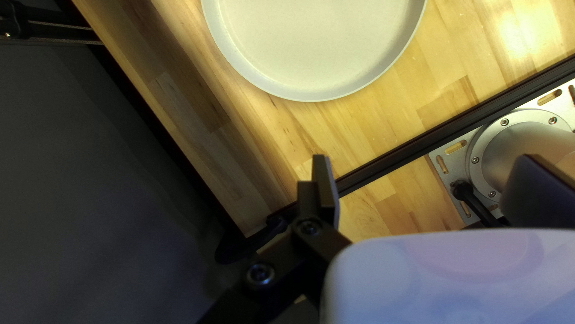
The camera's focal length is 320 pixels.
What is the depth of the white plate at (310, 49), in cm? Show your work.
Physical size ≈ 21.2 cm
Edge pixels: (220, 50), (402, 50)
Apparent size = 402 - 220 = 182 px
Depth = focal length × physical size / apparent size = 320 × 21.2 / 182 = 37.3 cm
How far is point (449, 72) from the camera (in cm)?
38.5
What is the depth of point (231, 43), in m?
0.383
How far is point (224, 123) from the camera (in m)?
0.424
